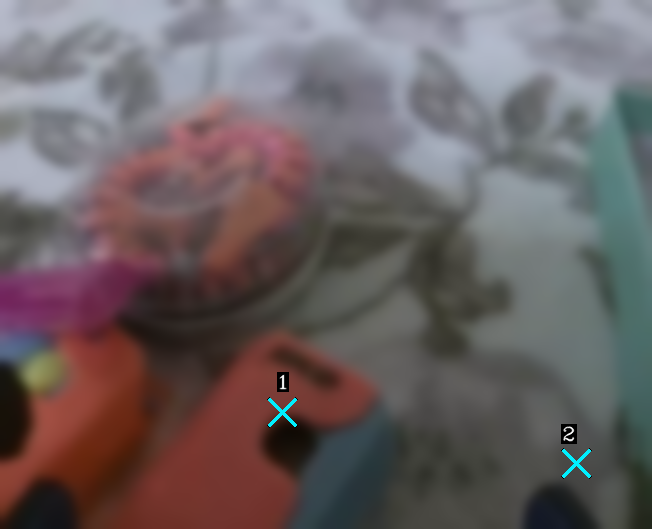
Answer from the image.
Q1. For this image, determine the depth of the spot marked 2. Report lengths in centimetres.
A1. around 12.3 centimeters

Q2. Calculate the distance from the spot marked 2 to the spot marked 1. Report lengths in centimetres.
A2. around 7.2 centimeters

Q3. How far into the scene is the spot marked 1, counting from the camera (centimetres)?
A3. around 11.2 centimeters

